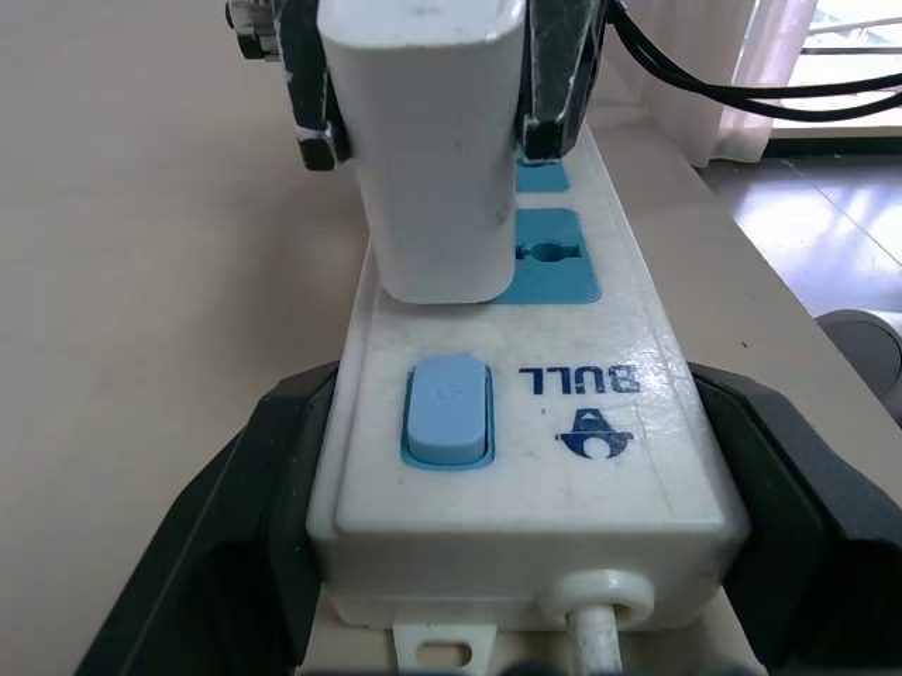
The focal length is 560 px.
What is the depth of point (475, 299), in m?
0.091
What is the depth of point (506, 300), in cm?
9.6
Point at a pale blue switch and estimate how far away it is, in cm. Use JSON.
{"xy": [446, 404], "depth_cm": 7.6}
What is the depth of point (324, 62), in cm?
6.6
